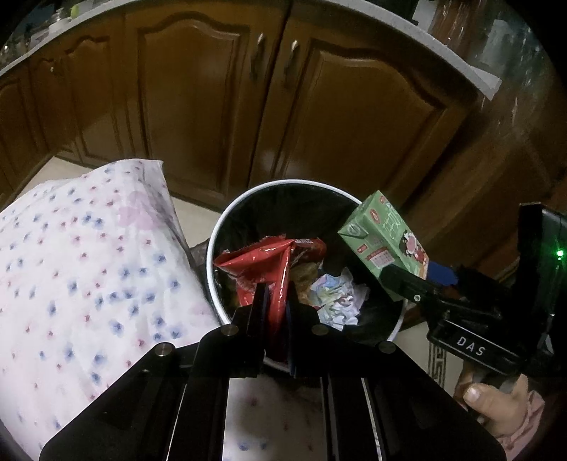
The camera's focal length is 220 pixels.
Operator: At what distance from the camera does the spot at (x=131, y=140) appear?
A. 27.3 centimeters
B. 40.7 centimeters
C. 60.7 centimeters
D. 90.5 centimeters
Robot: C.
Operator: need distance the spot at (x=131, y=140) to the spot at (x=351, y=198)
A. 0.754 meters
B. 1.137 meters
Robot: A.
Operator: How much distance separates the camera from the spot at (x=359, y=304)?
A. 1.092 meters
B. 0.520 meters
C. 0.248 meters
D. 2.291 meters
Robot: C.
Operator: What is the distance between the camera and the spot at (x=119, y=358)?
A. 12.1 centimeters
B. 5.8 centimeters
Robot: A.
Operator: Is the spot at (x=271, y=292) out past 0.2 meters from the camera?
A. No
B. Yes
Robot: A.
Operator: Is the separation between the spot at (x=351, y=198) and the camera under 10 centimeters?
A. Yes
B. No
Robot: B.
